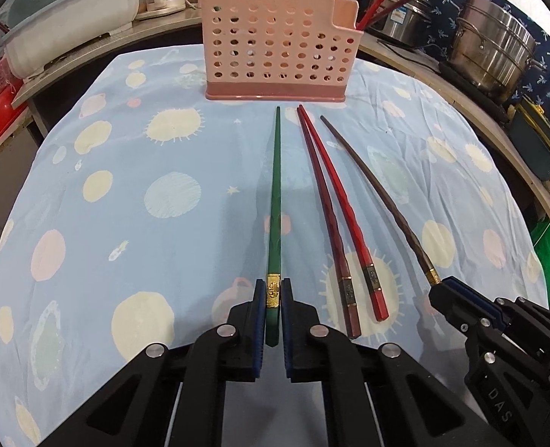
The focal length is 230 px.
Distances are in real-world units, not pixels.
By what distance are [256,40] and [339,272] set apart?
0.239 metres

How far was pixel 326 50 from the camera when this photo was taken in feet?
0.685

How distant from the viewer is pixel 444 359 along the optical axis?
11.8 centimetres

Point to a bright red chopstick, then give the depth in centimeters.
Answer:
[343,203], 17.9 centimeters

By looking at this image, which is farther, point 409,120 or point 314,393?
point 409,120

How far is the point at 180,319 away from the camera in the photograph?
4.78 inches

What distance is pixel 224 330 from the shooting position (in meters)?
0.078

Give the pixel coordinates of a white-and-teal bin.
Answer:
[64, 13]

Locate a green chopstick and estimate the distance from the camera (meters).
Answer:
(275, 190), 0.167 meters

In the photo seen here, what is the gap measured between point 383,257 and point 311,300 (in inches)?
2.63

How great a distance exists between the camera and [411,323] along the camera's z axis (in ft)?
0.439

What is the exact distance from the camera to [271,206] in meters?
0.158

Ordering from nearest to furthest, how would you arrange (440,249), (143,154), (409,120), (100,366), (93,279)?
(100,366), (93,279), (440,249), (143,154), (409,120)

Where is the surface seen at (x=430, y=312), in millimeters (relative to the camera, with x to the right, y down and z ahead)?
(118, 67, 139)

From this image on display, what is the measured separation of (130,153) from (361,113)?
0.891 ft

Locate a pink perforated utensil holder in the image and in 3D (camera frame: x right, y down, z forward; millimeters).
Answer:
[277, 47], at (3, -192, 201)

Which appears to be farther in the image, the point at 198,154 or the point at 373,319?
the point at 198,154

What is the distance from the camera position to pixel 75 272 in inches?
4.84

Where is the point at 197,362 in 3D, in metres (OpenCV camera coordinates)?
(-0.024, 0.043, 0.060)

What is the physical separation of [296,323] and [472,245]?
0.708ft

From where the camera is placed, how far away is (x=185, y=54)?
318 millimetres
